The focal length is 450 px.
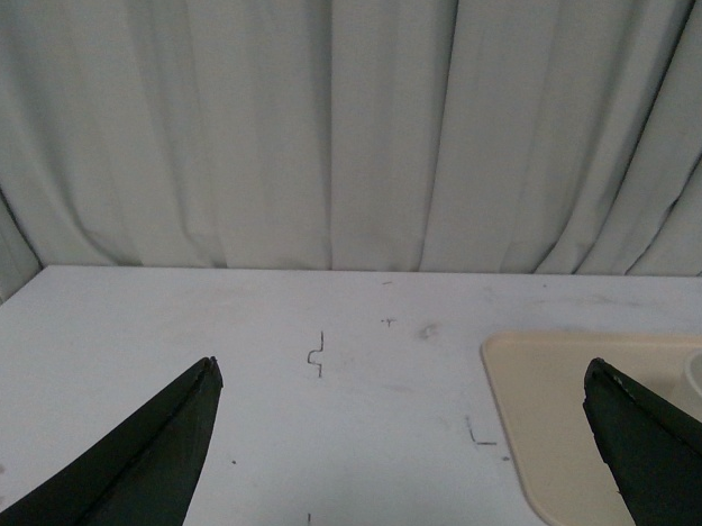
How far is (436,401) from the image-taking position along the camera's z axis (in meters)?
0.41

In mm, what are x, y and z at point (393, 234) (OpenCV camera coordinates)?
(53, -36, 560)

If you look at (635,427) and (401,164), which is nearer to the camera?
(635,427)

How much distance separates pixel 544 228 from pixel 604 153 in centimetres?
11.1

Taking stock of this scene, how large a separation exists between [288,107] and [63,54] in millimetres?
225

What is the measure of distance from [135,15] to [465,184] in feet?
1.23

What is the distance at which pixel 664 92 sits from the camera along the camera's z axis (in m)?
0.46

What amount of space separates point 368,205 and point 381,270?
0.349 ft

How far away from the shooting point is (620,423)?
87 mm

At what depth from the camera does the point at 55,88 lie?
46.0cm

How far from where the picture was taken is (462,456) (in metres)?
0.36

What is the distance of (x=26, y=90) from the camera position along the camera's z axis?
1.504ft

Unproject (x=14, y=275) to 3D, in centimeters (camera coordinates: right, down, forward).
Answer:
(-41.7, 1.6, 55.1)

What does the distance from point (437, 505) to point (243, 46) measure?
433 mm

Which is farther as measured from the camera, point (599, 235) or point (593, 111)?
point (599, 235)

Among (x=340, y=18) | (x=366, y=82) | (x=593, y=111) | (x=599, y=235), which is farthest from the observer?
(x=599, y=235)

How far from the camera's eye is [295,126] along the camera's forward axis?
0.47 m

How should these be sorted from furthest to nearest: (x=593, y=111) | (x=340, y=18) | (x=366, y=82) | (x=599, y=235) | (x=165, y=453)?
(x=599, y=235) → (x=593, y=111) → (x=366, y=82) → (x=340, y=18) → (x=165, y=453)

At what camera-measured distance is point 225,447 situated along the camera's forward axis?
367 mm

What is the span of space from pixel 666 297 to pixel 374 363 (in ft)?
1.33

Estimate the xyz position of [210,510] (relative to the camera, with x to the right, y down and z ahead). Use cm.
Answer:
(-10.2, 17.9, 32.1)

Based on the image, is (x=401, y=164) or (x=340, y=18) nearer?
(x=340, y=18)

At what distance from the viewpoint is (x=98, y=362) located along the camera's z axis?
17.78 inches
